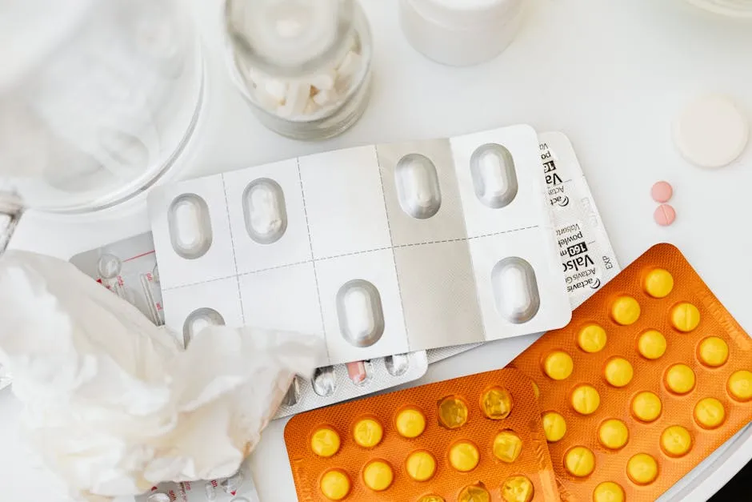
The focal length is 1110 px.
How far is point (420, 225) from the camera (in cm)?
35.3
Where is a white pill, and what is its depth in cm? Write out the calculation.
Pixel: (360, 313)
Endpoints: (354, 279), (366, 346)
Size in pixels = √((366 − 354)² + (346 − 279)²) = 68 px
Physical size ≈ 2.1 cm
Distance from the camera = focal length × physical size ÷ size in pixels = 1110 × 2.1 ÷ 68 = 34.3 cm
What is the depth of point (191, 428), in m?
0.338
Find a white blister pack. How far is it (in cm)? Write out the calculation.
Pixel: (370, 244)
Endpoints: (158, 251), (552, 241)
Size in pixels = √((552 − 158)² + (251 − 241)²) = 394 px
Physical size ≈ 12.5 cm
Distance from the camera = focal length × physical size ÷ size in pixels = 1110 × 12.5 ÷ 394 = 35.2 cm
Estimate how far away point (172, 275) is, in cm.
35.2
